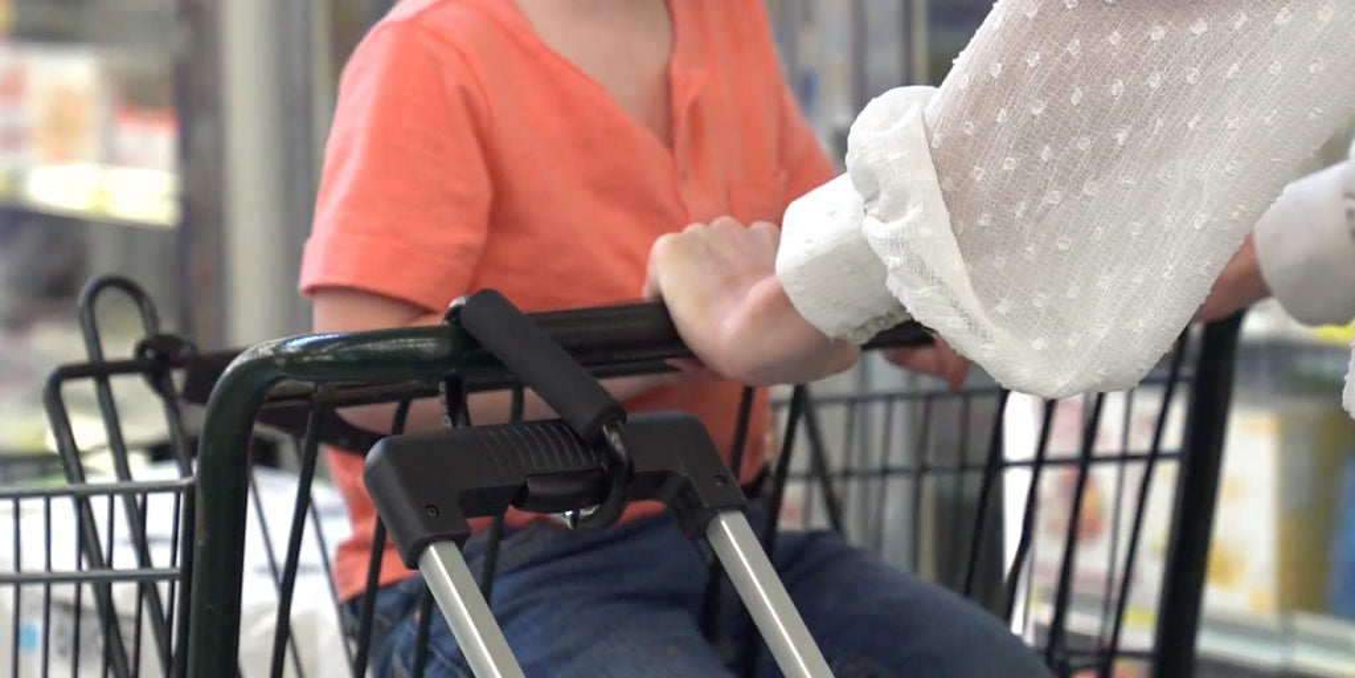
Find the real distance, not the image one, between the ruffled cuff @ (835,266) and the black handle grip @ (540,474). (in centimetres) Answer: 17.2 cm
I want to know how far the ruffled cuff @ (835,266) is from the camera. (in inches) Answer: 49.9 in
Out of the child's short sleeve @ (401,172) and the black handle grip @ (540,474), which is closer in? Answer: the black handle grip
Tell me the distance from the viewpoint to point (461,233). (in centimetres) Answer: 156.0 cm
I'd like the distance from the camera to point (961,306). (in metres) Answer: 1.216 m
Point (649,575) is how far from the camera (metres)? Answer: 1.542 m
